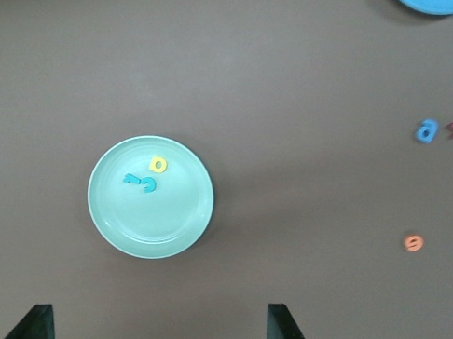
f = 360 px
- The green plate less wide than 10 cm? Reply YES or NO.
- NO.
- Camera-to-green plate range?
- 59.1 cm.
